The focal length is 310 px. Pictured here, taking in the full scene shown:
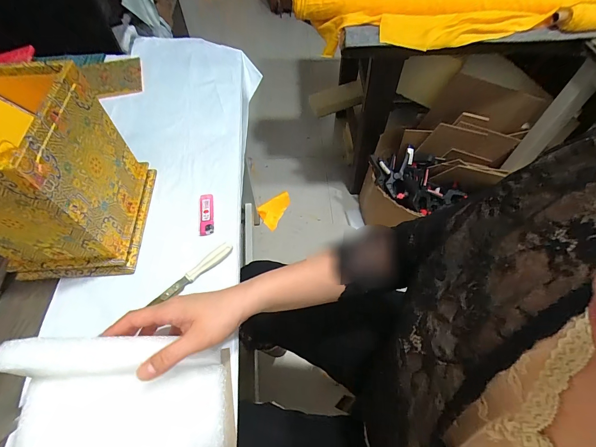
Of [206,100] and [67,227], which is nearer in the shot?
[67,227]

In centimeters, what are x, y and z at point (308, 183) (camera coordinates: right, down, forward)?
(4.7, -18.3, 142.7)

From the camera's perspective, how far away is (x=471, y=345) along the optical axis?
24.2cm

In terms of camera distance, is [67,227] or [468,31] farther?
[468,31]

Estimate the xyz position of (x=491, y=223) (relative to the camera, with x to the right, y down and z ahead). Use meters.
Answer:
(0.169, 0.000, 0.272)

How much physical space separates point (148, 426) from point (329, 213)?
3.674 feet

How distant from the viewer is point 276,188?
1.396 m

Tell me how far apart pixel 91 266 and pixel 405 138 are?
39.12 inches

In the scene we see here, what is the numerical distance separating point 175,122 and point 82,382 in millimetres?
483

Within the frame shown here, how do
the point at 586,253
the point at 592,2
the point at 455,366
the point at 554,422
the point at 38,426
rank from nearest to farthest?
1. the point at 554,422
2. the point at 586,253
3. the point at 455,366
4. the point at 38,426
5. the point at 592,2

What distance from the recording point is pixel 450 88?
0.989 m

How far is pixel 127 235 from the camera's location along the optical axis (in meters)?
0.473

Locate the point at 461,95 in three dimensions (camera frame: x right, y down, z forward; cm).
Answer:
(53.6, -42.0, 102.5)

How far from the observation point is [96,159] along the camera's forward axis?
41.1 cm

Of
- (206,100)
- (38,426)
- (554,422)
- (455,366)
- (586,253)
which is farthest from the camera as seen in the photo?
(206,100)

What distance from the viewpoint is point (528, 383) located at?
190mm

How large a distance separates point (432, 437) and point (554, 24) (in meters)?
0.969

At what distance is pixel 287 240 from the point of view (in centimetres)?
136.1

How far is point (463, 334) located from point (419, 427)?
3.31 inches

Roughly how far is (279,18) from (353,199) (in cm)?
129.8

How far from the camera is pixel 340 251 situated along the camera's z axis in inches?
16.28

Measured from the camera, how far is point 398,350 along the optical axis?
312 millimetres

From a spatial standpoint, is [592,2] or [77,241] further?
[592,2]
